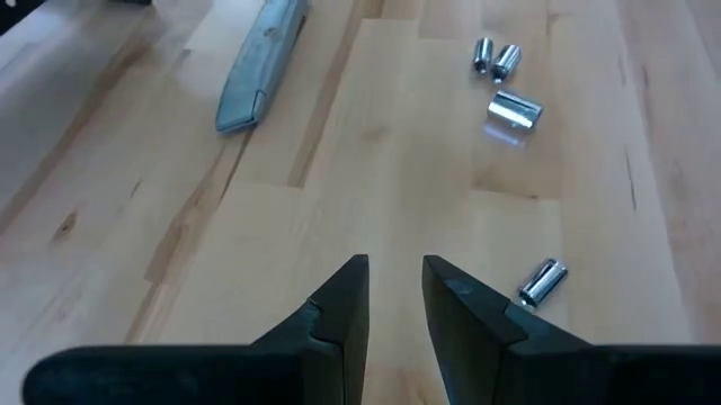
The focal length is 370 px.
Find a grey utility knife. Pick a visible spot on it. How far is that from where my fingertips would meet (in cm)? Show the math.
Where the fingertips would meet: at (397, 269), depth ≈ 11.0 cm
Grey utility knife: at (259, 66), depth ≈ 23.0 cm
Ahead = object depth - fingertip depth = 23.0 - 11.0 = 12.0 cm
Right of the fingertips ≈ -7.6 cm
Down from the fingertips ≈ -10.7 cm
Total distance = √(ahead² + right² + down²) = √(12.0² + (-7.6)² + (-10.7)²) = 17.8 cm
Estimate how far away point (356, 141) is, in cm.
21.3
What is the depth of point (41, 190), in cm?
21.7
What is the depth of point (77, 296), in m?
0.179
